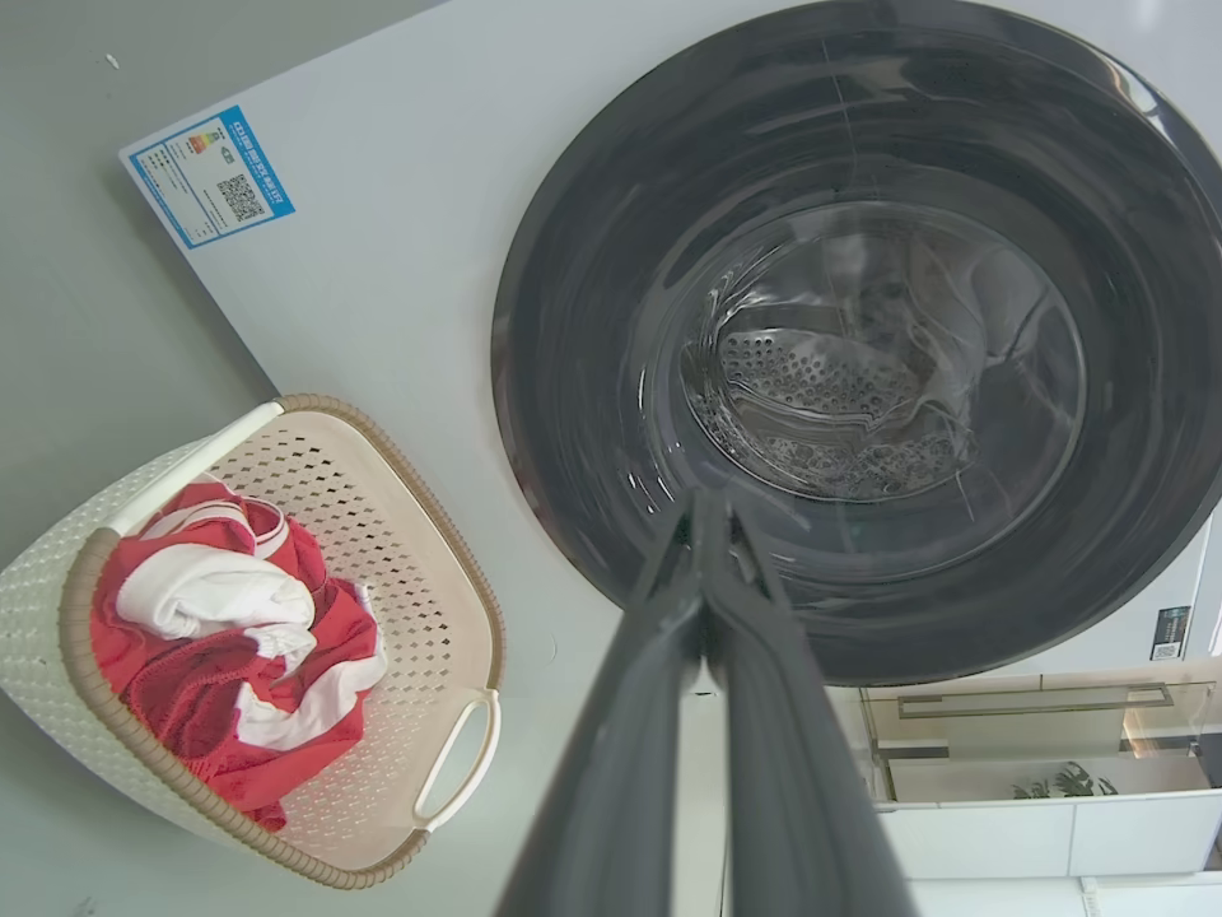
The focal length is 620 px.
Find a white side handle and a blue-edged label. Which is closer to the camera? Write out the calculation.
White side handle: pixel (485, 698), depth ≈ 51.9 cm
Blue-edged label: pixel (208, 173), depth ≈ 40.8 cm
Depths: 40.8 < 51.9
Closer: blue-edged label
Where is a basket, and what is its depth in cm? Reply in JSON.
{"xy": [304, 456], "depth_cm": 44.1}
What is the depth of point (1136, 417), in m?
0.387
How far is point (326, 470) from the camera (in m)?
0.456
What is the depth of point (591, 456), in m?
0.460
